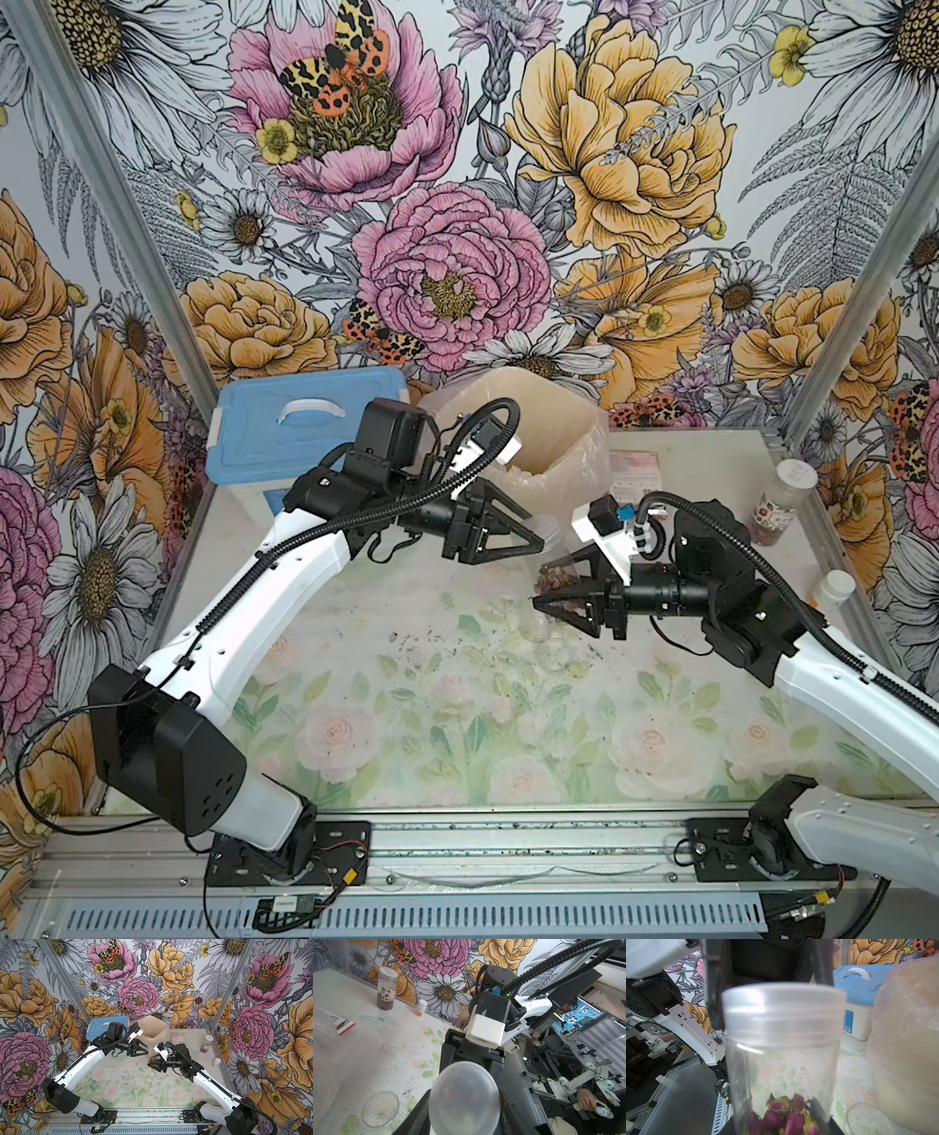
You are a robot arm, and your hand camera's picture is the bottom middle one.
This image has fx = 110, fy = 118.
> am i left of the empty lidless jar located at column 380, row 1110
no
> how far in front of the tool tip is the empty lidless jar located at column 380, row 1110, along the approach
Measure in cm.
The empty lidless jar located at column 380, row 1110 is 5.0 cm ahead.
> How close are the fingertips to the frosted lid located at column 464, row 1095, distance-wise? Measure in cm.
Something like 1.5 cm.
